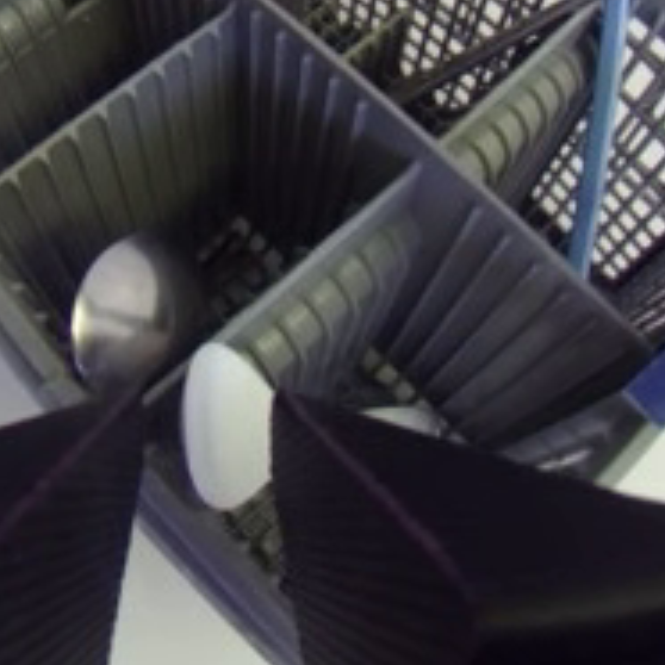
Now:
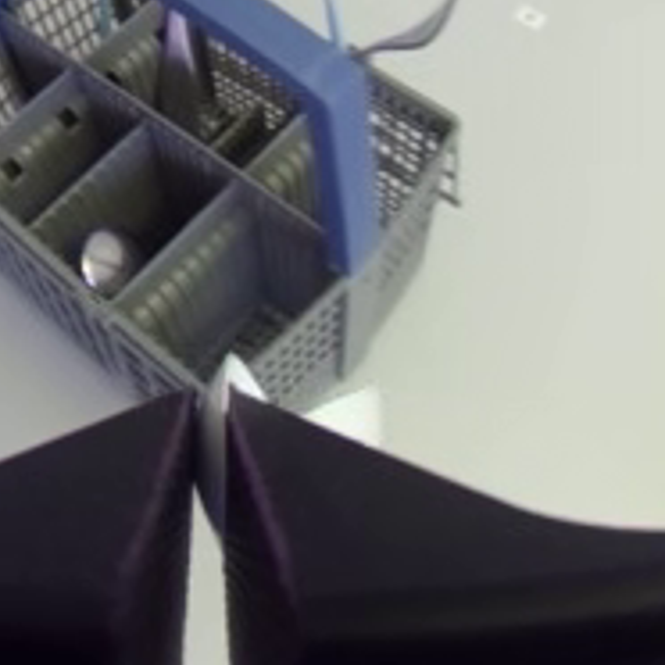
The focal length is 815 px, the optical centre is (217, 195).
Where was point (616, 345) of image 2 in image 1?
out of view
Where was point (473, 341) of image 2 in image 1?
out of view
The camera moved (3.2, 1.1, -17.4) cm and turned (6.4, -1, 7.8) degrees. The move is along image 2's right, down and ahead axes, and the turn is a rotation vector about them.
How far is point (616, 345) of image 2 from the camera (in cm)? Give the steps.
Same point in image 1: out of view, so can't triangulate
Estimated depth: about 37.2 cm
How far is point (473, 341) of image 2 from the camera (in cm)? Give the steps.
Same point in image 1: out of view, so can't triangulate
Estimated depth: about 38.5 cm
